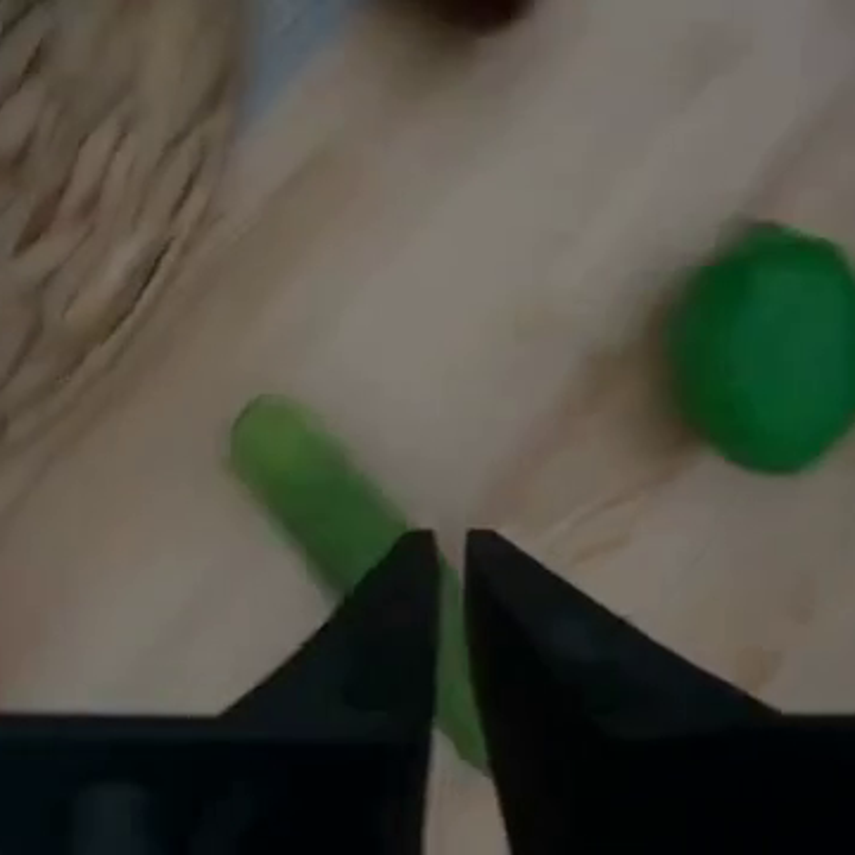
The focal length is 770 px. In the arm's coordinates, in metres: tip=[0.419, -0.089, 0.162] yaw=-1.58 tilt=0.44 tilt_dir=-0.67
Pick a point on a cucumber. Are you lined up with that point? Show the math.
Cucumber: at (331, 511)
Where the gripper would land: (290, 489)
Gap right in the image ≈ 0.013 m
Gap up in the image ≈ -0.008 m
Image right, in the arm's axes = (cos(yaw), sin(yaw)) = (cos(-1.58), sin(-1.58)) = (-0.009, -1.000)
Image up, in the arm's axes = (-sin(yaw), cos(yaw)) = (1.000, -0.009)
Move = gap right × image right + gap up × image up = 0.013 × (-0.009, -1.000) + (-0.008) × (1.000, -0.009) = (-0.008, -0.013) m
Target = tip + move = (0.419, -0.089) + (-0.008, -0.013) = (0.411, -0.102) m
Length of the move = √((-0.008)² + (-0.013)²) = 0.015 m
Lined up (within 0.02 m)? 0.015 < 0.02, so yes
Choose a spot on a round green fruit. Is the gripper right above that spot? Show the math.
Round green fruit: at (775, 317)
Where the gripper would land: (290, 489)
Gap right in the image ≈ 0.155 m
Gap up in the image ≈ 0.057 m
Image right, in the arm's axes = (cos(yaw), sin(yaw)) = (cos(-1.58), sin(-1.58)) = (-0.009, -1.000)
Image up, in the arm's axes = (-sin(yaw), cos(yaw)) = (1.000, -0.009)
Move = gap right × image right + gap up × image up = 0.155 × (-0.009, -1.000) + 0.057 × (1.000, -0.009) = (0.056, -0.156) m
Target = tip + move = (0.419, -0.089) + (0.056, -0.156) = (0.475, -0.245) m
Length of the move = √(0.056² + (-0.156)²) = 0.166 m
Lined up (within 0.02 m)? 0.166 ≥ 0.02, so no
